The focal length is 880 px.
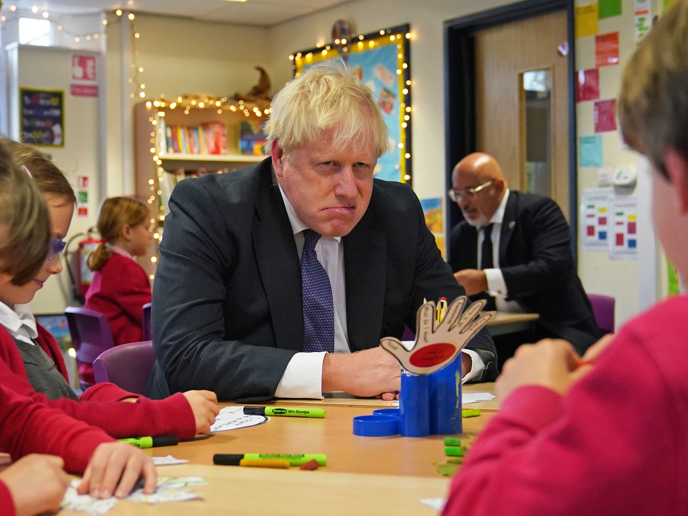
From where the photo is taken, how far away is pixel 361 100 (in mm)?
2037

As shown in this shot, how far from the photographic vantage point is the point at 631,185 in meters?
4.84

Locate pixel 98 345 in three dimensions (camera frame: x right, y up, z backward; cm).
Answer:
(-110, -39, -390)

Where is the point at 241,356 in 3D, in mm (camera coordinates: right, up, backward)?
(-207, -199, -1772)

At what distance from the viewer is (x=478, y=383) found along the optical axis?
1.96m

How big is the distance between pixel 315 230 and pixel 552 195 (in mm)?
3664

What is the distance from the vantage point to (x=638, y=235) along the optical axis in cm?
481

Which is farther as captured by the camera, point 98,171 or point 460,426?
point 98,171

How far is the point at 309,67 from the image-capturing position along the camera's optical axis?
2235mm

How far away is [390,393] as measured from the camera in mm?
1733

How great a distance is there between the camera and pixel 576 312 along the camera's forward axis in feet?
13.2

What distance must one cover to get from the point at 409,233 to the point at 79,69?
17.9 feet

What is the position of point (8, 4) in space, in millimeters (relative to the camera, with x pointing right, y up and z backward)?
(-2587, 1955, -6717)

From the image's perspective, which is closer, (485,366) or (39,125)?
(485,366)

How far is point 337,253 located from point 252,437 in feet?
2.62

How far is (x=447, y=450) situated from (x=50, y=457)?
0.54 meters

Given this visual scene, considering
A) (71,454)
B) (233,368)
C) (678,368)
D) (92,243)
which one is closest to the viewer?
(678,368)

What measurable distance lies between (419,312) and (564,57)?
171 inches

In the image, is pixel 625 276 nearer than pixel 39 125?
Yes

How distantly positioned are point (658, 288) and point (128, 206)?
9.71 feet

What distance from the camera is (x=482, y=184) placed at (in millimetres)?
4381

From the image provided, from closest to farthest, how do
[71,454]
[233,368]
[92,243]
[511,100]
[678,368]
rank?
[678,368] < [71,454] < [233,368] < [511,100] < [92,243]

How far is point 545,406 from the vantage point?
69 cm
